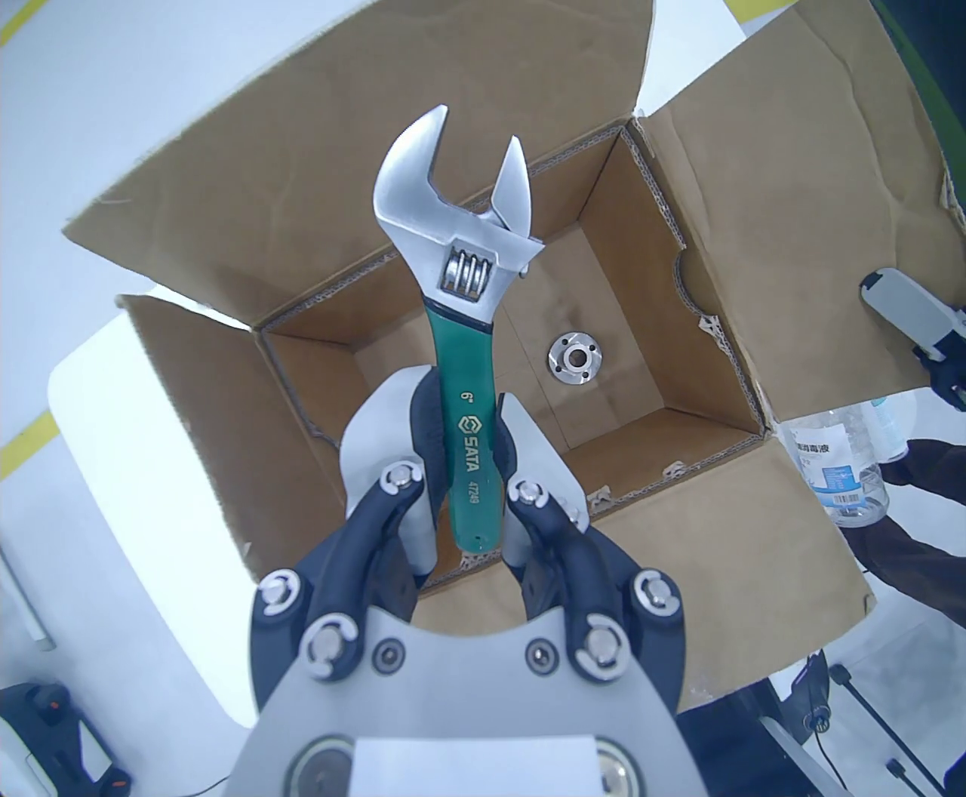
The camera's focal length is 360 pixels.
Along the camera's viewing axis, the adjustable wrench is 0.100 meters out.
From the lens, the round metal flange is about 0.398 meters away.
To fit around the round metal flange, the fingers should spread 0.058 meters.
